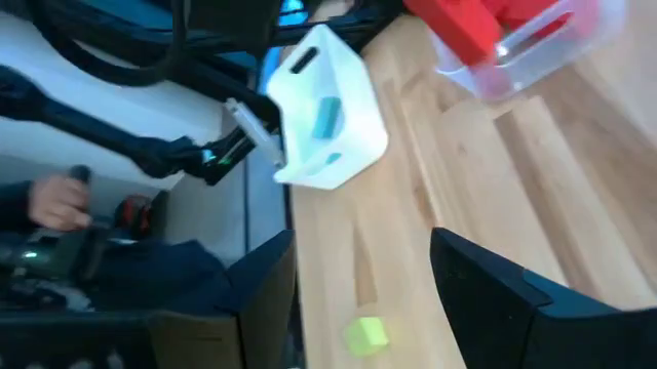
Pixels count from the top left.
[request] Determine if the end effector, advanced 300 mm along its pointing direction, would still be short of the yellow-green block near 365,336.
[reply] No.
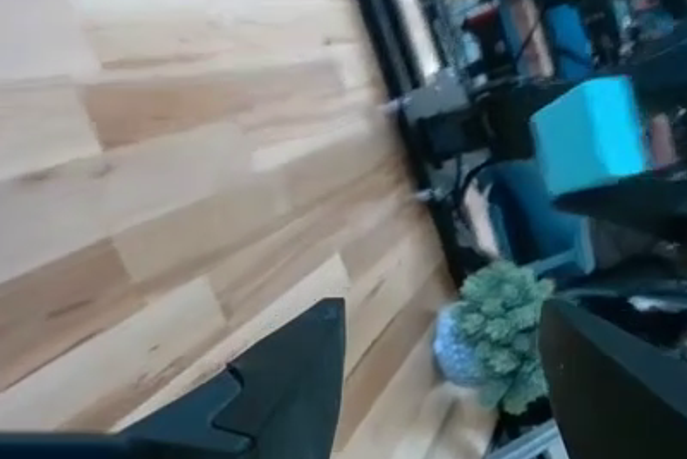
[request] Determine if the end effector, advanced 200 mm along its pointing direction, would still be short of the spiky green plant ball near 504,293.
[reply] Yes.
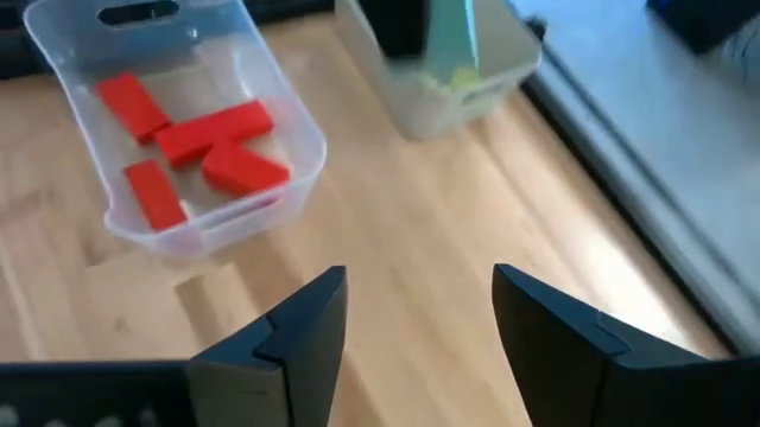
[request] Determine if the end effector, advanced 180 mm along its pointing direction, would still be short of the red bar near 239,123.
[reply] Yes.
